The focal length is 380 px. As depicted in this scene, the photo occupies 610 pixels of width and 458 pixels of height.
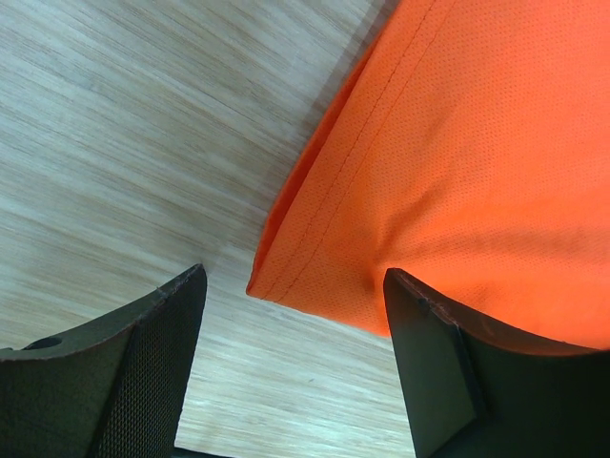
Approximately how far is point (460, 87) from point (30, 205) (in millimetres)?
156

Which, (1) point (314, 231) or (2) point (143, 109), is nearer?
(2) point (143, 109)

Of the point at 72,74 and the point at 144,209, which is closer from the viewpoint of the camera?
the point at 72,74

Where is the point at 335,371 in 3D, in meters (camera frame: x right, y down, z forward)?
(0.015, 0.072, 0.192)

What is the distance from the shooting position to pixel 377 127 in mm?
135

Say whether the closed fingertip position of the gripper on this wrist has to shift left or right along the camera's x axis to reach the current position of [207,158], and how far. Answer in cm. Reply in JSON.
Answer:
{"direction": "left", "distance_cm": 3.2}

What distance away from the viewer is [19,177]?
0.122 m

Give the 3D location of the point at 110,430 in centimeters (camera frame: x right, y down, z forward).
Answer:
(-3.9, 4.0, 7.4)

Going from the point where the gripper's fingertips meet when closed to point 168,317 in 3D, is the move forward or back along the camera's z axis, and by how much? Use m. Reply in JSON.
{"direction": "back", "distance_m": 0.043}

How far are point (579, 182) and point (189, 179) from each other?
0.166 m

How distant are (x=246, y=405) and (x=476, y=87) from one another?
177mm

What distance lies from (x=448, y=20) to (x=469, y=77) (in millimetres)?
21

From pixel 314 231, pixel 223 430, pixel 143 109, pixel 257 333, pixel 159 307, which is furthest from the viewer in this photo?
pixel 223 430

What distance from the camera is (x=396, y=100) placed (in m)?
0.132

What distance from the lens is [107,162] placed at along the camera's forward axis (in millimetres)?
126

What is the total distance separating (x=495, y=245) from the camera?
0.534 feet

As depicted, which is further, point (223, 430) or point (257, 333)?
point (223, 430)

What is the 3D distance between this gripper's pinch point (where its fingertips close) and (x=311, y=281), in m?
0.006

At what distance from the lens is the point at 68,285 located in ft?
0.466

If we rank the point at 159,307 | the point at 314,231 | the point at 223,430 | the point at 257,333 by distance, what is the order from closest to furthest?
the point at 159,307
the point at 314,231
the point at 257,333
the point at 223,430

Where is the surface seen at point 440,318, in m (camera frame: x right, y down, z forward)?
(0.034, 0.022, 0.094)

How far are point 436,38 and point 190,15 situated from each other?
0.264 feet

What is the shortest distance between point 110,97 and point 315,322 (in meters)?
0.122

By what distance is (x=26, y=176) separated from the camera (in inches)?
4.82

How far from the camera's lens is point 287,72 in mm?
125

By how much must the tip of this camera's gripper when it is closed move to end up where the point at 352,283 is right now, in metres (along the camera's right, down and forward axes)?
(0.022, 0.003, 0.005)

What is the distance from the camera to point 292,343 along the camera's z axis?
17.8 centimetres
